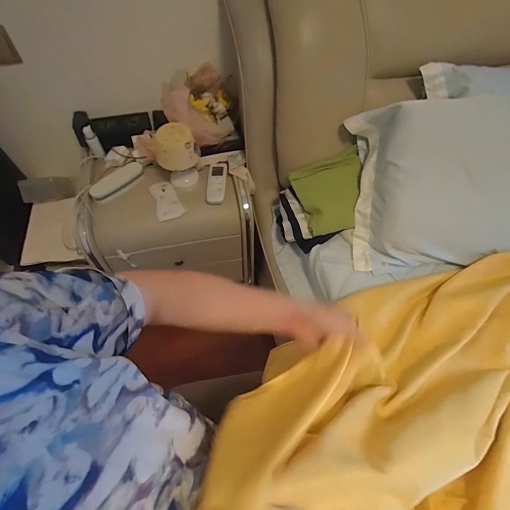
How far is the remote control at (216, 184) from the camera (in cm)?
94.8
